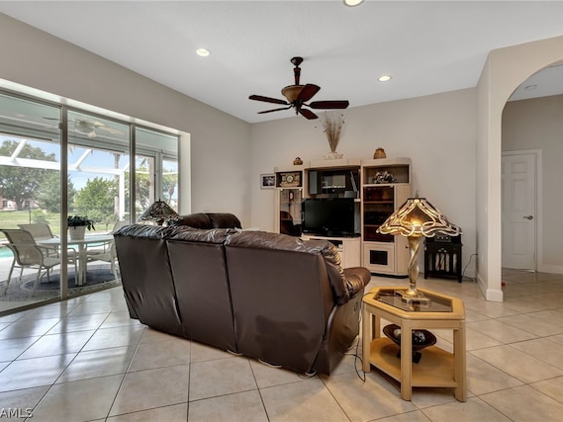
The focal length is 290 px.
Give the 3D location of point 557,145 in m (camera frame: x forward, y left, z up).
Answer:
(4.84, -4.63, 1.10)

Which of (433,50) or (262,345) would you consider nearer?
(262,345)

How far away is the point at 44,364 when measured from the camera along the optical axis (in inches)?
82.1

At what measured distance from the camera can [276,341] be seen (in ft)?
6.50

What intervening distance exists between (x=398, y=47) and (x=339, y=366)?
138 inches

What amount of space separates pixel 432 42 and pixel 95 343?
4640 millimetres

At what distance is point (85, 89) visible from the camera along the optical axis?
3478mm

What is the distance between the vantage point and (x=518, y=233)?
5196 mm

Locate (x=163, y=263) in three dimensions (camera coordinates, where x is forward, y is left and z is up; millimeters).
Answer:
(2360, 979, -435)

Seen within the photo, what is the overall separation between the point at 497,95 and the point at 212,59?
140 inches

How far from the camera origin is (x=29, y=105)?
10.6 feet

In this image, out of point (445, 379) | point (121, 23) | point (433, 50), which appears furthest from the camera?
point (433, 50)

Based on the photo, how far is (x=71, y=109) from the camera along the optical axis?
11.6 ft

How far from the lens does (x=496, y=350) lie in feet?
7.55

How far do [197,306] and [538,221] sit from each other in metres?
5.86

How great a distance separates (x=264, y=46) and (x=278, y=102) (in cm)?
65

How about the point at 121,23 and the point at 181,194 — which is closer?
the point at 121,23

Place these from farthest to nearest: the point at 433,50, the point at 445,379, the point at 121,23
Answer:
the point at 433,50 > the point at 121,23 > the point at 445,379

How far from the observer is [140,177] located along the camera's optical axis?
4483 mm

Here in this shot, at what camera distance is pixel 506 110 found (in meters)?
5.17

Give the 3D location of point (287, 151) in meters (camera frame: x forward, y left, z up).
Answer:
(6.26, -0.13, 1.30)

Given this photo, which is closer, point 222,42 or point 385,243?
point 222,42

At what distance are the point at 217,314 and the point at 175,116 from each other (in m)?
3.72
